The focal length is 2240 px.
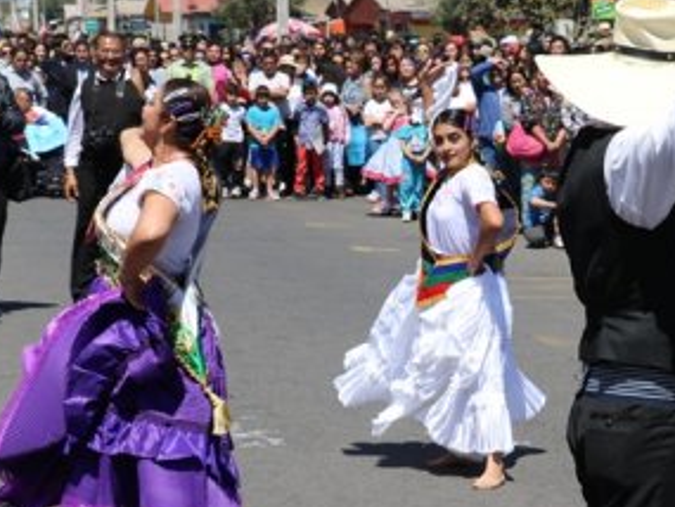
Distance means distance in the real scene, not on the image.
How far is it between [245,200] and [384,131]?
2.23m

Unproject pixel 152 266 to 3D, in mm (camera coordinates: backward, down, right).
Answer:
(-7726, 46, -625)

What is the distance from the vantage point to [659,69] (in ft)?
16.6

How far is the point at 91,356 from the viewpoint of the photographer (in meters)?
7.69

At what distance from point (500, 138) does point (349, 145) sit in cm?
701

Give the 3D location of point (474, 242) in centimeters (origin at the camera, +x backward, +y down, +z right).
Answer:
(-1011, -5, 62)

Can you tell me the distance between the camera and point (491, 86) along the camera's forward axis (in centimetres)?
2557

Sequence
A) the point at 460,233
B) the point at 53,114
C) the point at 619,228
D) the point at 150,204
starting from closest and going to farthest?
1. the point at 619,228
2. the point at 150,204
3. the point at 460,233
4. the point at 53,114

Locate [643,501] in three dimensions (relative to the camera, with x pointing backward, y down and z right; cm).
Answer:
(-490, 55, 67)

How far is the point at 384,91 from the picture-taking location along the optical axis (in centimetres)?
3071

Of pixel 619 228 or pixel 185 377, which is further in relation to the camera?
pixel 185 377

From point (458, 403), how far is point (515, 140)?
13432 mm

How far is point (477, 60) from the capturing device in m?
27.1

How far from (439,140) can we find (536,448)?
1.63 metres

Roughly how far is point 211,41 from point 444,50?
342 inches

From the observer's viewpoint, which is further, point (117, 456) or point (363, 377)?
point (363, 377)

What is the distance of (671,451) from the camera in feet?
16.1

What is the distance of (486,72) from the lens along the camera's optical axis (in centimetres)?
2590

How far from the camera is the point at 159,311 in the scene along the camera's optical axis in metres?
7.77

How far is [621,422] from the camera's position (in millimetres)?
4926

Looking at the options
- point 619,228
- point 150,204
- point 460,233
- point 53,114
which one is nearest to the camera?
point 619,228

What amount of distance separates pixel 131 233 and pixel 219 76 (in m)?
23.3

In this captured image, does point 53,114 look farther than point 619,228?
Yes
